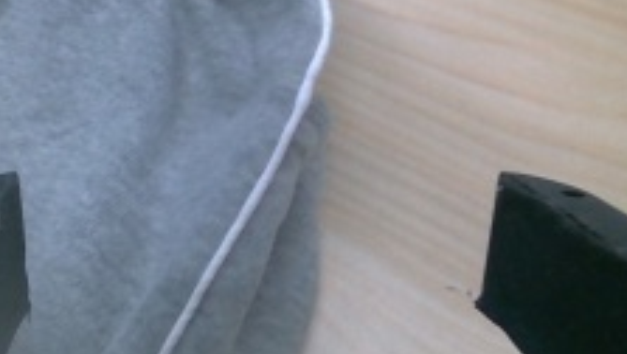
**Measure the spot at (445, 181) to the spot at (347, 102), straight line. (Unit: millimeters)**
39 mm.

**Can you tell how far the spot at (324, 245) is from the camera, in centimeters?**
17.0 cm.

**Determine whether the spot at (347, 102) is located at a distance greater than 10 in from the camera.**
No.

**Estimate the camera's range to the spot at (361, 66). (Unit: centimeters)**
20.7 cm.

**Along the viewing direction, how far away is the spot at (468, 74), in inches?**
8.2 in.

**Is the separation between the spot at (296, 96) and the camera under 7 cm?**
No.

